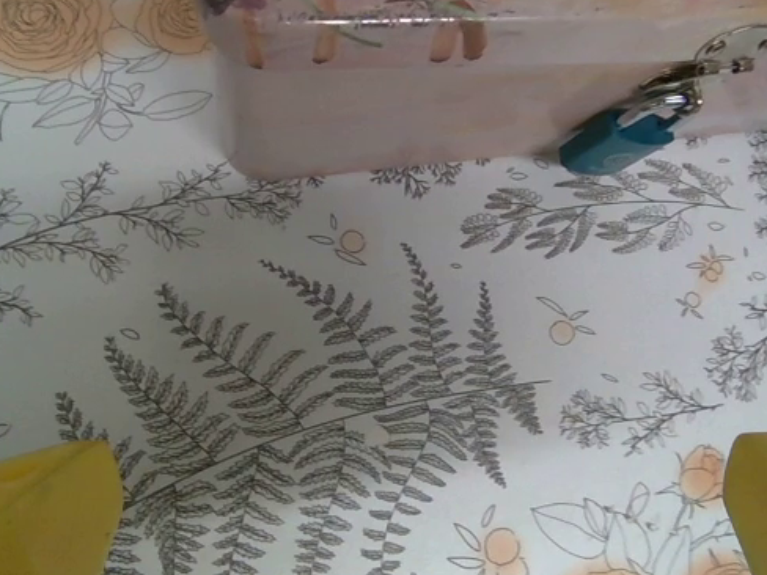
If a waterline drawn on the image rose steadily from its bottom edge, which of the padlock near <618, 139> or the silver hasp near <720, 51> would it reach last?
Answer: The silver hasp.
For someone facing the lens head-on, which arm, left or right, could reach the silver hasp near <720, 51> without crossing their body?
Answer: Left.
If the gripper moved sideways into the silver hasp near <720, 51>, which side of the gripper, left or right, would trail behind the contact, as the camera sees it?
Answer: Left.
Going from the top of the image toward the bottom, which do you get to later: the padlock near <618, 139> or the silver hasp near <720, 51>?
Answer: The padlock.
